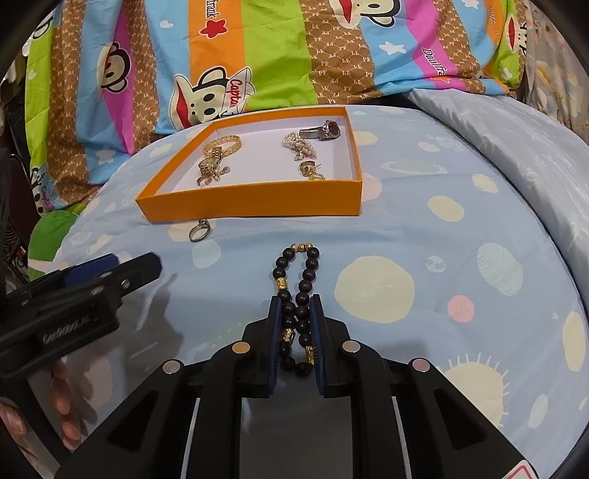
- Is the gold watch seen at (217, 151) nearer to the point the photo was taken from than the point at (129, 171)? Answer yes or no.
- Yes.
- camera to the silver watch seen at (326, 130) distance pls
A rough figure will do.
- 26 centimeters.
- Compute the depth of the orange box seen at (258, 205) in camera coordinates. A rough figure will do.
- 17 centimeters.
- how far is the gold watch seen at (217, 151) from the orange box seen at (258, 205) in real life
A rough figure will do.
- 15 centimeters.
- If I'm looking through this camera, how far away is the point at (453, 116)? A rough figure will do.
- 26 centimeters.
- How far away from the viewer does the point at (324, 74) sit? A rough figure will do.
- 38 centimeters.
